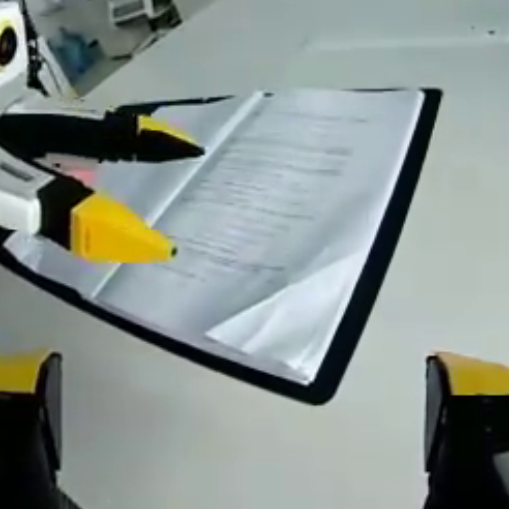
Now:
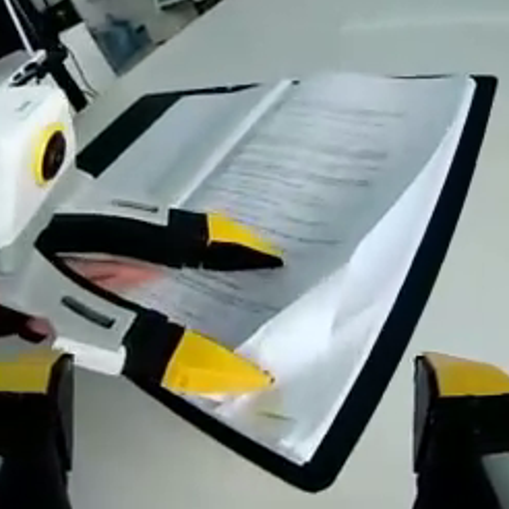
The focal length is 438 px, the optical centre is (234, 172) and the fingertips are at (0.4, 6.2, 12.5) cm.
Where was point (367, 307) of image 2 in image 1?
[342, 268]
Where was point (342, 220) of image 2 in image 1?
[317, 200]
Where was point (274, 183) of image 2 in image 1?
[259, 174]
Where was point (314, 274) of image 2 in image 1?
[296, 242]
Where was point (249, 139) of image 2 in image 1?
[232, 141]
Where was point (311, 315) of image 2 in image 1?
[300, 273]
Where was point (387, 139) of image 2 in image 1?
[351, 140]
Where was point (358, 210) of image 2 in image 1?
[331, 192]
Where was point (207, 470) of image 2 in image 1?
[196, 407]
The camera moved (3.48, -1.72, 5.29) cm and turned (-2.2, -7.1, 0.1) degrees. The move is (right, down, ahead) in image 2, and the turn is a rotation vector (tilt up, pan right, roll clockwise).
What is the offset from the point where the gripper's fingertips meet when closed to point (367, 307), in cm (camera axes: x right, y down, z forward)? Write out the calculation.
In image 1: (342, 268)
Lens distortion: too large to triangulate
Depth by eye ≈ 19.5 cm
Right of the camera ≈ 6.3 cm
Down from the camera ≈ 6.4 cm
From the fingertips = (right, down, depth) - fingertips = (6.3, 6.4, 19.5) - (0.4, 6.2, 12.5) = (5.9, 0.2, 7.0) cm
Between the fingers? no
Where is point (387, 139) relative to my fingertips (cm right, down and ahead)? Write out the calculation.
In image 1: (351, 140)
Lens distortion: too large to triangulate
Depth by eye ≈ 29.5 cm
Right of the camera ≈ 10.8 cm
Down from the camera ≈ -2.3 cm
From the fingertips = (right, down, depth) - fingertips = (10.8, -2.3, 29.5) - (0.4, 6.2, 12.5) = (10.4, -8.5, 17.0) cm
Between the fingers? no
